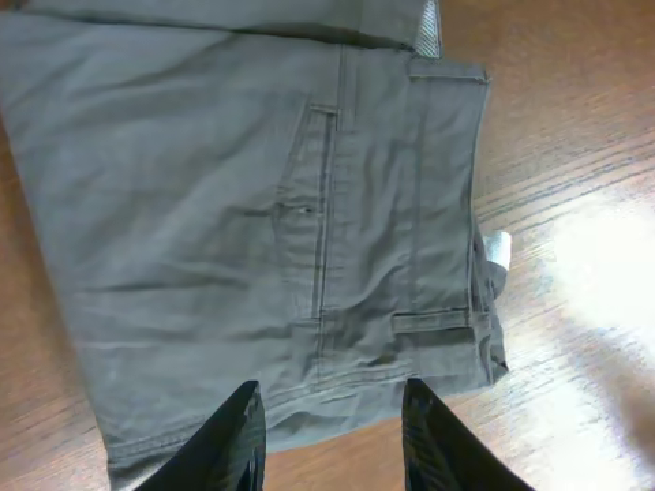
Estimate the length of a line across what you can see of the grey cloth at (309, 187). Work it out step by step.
Actual span: about 27.2 cm
Opposite edges: (42, 251), (474, 149)
Span in the image = sqrt((474 - 42)^2 + (251 - 149)^2) = 444 px
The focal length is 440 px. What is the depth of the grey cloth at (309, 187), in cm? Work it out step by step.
Distance from the camera = focal length * actual span / span in the image = 440 * 27.2 / 444 = 27.0 cm
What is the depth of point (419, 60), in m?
0.280
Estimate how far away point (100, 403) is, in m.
0.272
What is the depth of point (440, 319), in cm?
28.7
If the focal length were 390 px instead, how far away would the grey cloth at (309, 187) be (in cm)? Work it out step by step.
Distance from the camera = focal length * actual span / span in the image = 390 * 27.2 / 444 = 23.9 cm
